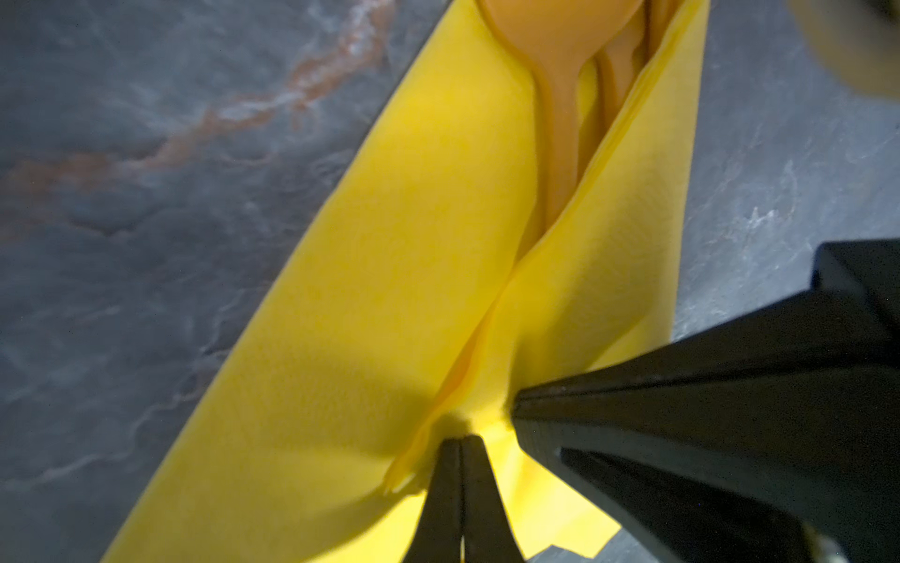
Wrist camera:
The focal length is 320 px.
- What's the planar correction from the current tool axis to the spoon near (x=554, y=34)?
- The sideways and vertical offset from the gripper's axis to the spoon near (x=554, y=34) is 2.3 centimeters to the right and 10.1 centimeters up.
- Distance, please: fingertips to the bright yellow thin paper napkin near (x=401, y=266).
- roughly 5.8 centimeters
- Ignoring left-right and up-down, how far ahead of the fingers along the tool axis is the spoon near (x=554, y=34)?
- That'd be 2.3 centimeters.
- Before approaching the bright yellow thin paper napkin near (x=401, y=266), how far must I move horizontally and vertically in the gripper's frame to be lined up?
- You'd move 1.2 centimeters to the left and 5.6 centimeters up.
